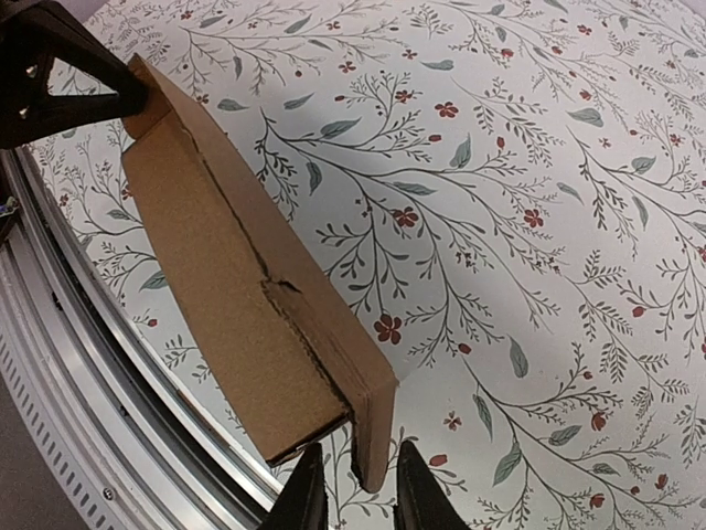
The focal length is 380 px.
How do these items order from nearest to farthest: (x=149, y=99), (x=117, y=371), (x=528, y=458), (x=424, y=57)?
(x=149, y=99) → (x=528, y=458) → (x=117, y=371) → (x=424, y=57)

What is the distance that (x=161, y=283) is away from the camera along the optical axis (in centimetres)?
25.4

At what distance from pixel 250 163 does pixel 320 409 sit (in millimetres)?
206

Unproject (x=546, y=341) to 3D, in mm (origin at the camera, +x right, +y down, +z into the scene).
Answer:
(121, 50, 213)

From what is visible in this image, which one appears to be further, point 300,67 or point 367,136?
point 300,67

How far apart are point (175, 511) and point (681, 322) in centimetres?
38.8

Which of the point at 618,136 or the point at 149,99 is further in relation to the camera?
the point at 618,136

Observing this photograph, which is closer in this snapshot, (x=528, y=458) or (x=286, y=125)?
(x=528, y=458)

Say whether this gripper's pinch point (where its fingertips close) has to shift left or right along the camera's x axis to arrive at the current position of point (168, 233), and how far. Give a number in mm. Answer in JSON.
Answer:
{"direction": "left", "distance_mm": 84}

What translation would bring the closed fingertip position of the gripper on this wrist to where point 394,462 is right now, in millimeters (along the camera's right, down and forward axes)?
(23, 68, 113)

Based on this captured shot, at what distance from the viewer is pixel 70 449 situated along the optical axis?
22.3 centimetres

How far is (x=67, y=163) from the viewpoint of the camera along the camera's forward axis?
0.306 m

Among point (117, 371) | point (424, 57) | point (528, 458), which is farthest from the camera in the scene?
point (424, 57)

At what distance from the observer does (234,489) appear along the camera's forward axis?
218mm

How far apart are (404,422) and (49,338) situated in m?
0.305

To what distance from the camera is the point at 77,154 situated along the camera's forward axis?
30.7 cm

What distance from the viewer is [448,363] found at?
0.713ft

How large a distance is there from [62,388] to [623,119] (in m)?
0.528

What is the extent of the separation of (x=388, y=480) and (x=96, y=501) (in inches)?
9.23

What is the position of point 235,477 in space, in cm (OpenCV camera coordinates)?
(-8.2, 14.7, 22.1)

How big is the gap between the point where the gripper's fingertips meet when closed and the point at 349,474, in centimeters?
13.5

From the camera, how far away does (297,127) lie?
276mm

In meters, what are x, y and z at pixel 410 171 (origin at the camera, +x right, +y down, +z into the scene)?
(0.039, -0.063, 0.255)

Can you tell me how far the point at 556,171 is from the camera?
243 mm

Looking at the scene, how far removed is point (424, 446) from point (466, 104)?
245mm

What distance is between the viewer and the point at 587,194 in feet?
0.771

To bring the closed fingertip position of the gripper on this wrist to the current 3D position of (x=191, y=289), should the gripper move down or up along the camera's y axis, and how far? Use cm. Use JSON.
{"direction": "up", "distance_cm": 4.2}
